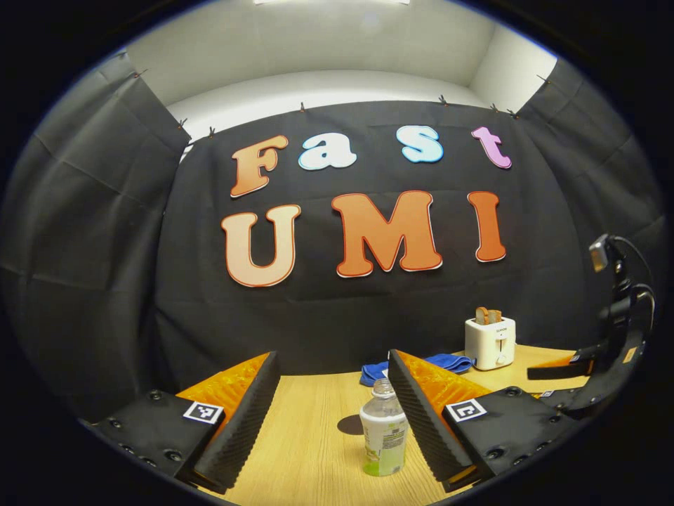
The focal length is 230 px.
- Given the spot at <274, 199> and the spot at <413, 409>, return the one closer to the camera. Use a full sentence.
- Between the spot at <274, 199> and the spot at <413, 409>, the one more in the foreground is the spot at <413, 409>.
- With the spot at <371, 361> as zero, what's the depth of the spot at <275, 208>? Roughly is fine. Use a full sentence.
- In this image, the spot at <275, 208> is behind the spot at <371, 361> by roughly 10 cm.
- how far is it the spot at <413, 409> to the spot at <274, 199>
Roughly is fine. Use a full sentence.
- From the spot at <413, 409> to the spot at <274, 199> it is 80 cm.
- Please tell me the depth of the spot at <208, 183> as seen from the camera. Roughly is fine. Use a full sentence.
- Looking through the camera, the spot at <208, 183> is about 79 cm away.
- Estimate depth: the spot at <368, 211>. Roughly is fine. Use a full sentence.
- Relative to the camera, the spot at <368, 211> sits at a depth of 71 cm.
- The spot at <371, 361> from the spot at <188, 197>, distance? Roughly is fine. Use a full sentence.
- Taking depth into account, the spot at <371, 361> and the spot at <188, 197> are 101 cm apart.
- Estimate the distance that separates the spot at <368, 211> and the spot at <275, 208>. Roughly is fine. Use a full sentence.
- The direct distance between the spot at <368, 211> and the spot at <275, 208> works out to 32 cm.
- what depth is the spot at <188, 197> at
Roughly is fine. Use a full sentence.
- The spot at <188, 197> has a depth from the camera of 78 cm.
